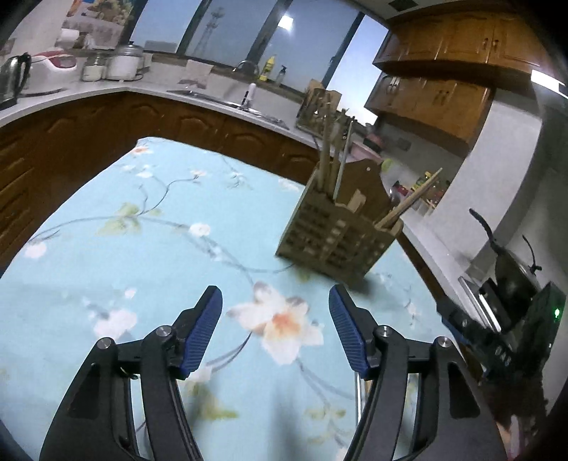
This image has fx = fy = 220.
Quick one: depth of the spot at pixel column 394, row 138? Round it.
About 155 cm.
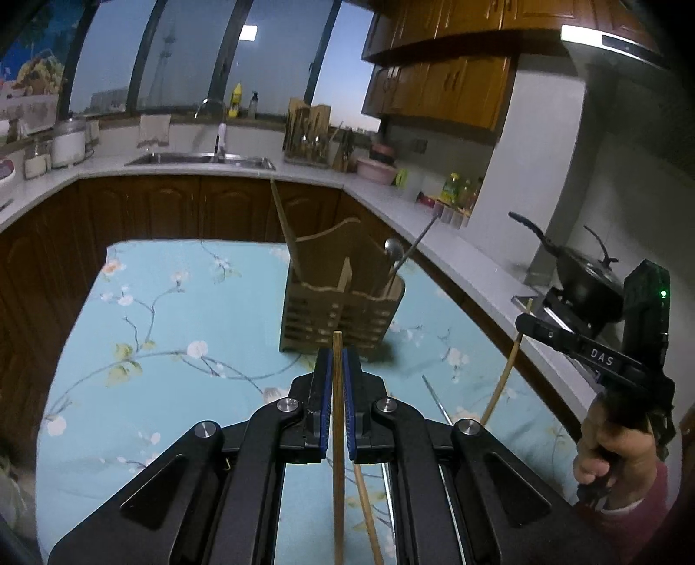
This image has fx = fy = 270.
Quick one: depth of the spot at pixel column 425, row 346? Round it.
About 45 cm.
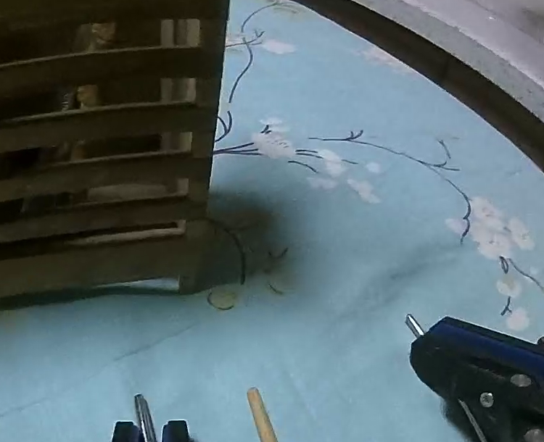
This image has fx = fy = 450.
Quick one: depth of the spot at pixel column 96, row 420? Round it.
About 11 cm.
